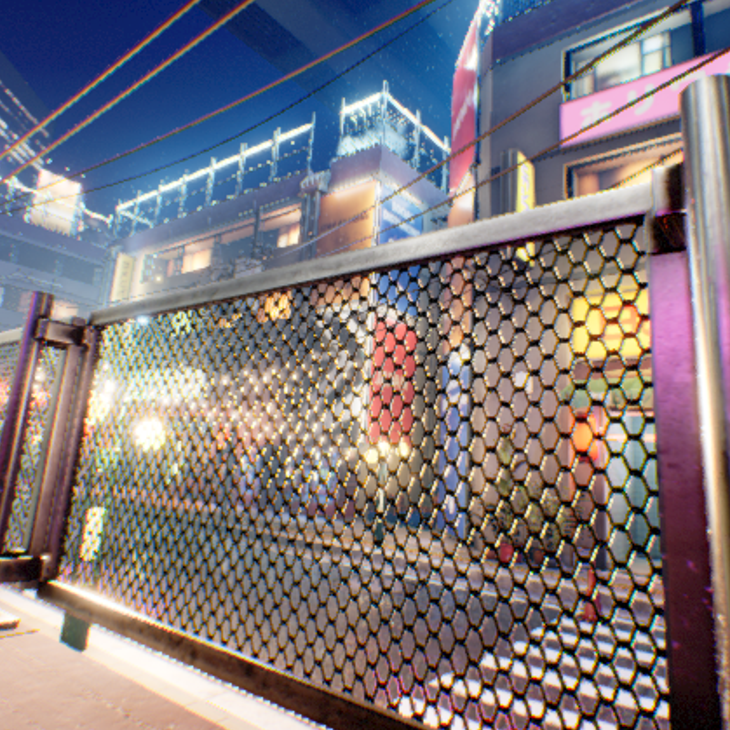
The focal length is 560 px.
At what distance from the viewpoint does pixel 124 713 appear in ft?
5.12

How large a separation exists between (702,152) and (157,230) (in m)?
30.5

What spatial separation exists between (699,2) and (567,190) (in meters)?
4.49

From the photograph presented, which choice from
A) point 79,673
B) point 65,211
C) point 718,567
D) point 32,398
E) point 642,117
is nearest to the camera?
point 718,567

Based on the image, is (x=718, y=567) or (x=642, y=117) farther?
(x=642, y=117)

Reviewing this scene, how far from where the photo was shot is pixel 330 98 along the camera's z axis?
124 feet

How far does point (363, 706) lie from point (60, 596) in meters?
1.47

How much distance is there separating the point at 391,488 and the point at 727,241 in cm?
1849

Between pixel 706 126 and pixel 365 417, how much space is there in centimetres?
1722

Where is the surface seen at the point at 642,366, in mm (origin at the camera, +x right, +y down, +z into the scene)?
(5507, 11, 10859)

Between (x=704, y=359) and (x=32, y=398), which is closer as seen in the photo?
(x=704, y=359)

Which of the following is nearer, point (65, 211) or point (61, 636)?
point (61, 636)

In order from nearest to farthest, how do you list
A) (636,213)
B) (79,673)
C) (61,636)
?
(636,213)
(79,673)
(61,636)

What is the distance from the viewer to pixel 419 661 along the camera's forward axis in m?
5.76

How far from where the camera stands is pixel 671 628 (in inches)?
36.8

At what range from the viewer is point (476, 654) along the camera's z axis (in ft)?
19.9

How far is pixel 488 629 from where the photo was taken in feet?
22.9

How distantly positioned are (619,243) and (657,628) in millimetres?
8063

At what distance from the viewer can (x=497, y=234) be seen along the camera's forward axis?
1.27 meters

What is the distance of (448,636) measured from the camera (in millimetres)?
6620

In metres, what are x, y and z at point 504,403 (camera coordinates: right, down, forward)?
(0.31, 0.08, 1.22)

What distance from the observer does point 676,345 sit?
992mm

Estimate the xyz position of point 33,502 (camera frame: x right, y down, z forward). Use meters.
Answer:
(-1.42, 0.58, 2.49)
